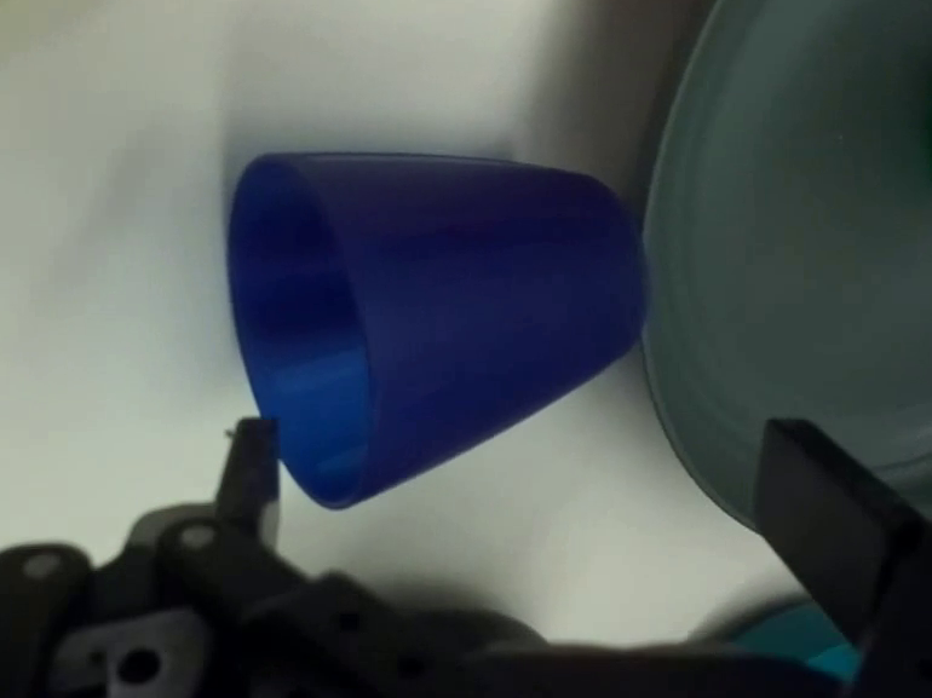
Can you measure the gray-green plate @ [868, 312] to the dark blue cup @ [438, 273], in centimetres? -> Somewhere around 18.8 cm.
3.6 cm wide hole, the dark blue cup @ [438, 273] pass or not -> no
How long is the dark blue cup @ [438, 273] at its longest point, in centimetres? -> Probably 9.8 cm.
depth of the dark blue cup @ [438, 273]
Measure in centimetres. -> It's roughly 17.5 cm from the lens.
